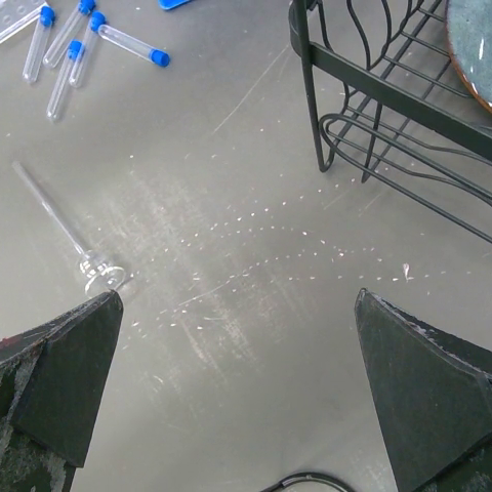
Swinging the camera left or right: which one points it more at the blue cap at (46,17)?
left
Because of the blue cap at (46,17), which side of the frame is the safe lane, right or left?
right
